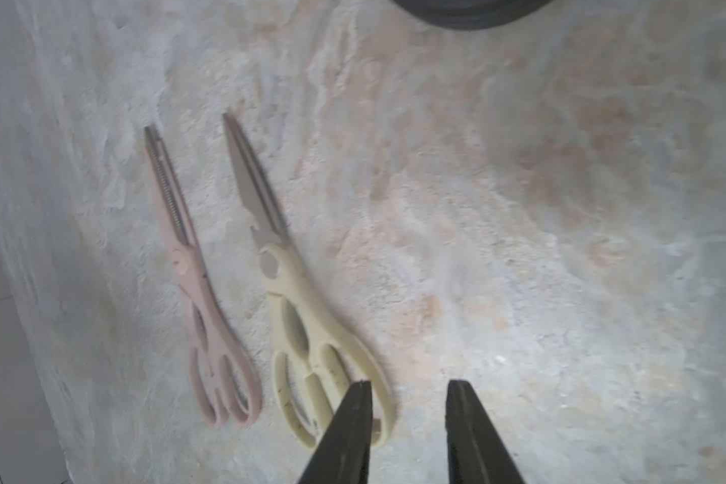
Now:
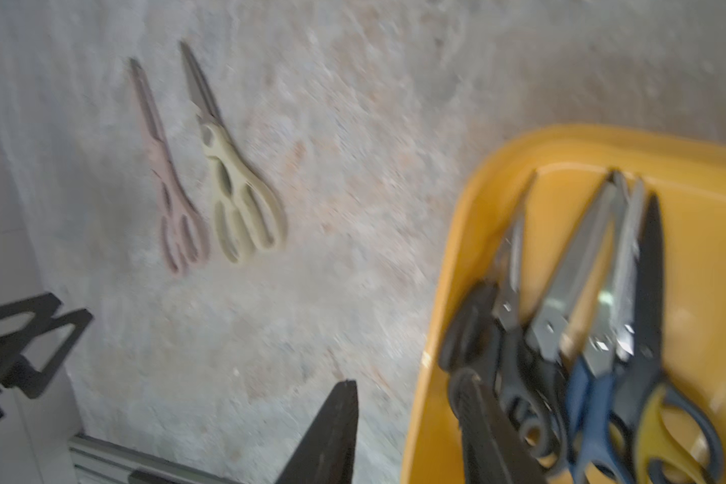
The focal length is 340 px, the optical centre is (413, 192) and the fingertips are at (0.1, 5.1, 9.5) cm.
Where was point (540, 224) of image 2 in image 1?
out of view
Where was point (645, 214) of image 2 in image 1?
out of view
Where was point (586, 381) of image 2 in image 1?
out of view
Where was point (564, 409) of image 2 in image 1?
out of view
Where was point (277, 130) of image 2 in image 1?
[388, 270]
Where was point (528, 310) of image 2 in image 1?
out of view
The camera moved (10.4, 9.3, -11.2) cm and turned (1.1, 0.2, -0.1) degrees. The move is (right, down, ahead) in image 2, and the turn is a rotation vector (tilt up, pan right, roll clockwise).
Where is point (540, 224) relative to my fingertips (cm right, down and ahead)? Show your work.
In image 1: out of view, so can't triangulate
Depth by eye ~ 20.4 cm
Right of the camera = (x - centre x) * depth / focal length = (540 - 413) * 20.4 / 340 = 7.6 cm
Down from the camera = (y - centre y) * depth / focal length = (224 - 192) * 20.4 / 340 = 1.9 cm
Offset = (right, down, depth) - fingertips = (7.6, 1.9, 20.4) - (0.1, 5.1, 9.5) = (7.5, -3.2, 10.9) cm
Would the fingertips close on that exact spot? no
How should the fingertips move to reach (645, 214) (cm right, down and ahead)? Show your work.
In image 1: out of view, so can't triangulate
Depth by eye ~ 17.9 cm
Right of the camera = (x - centre x) * depth / focal length = (645 - 413) * 17.9 / 340 = 12.2 cm
Down from the camera = (y - centre y) * depth / focal length = (214 - 192) * 17.9 / 340 = 1.2 cm
Offset = (right, down, depth) - fingertips = (12.2, 1.2, 17.9) - (0.1, 5.1, 9.5) = (12.1, -3.9, 8.4) cm
Would the fingertips close on that exact spot? no
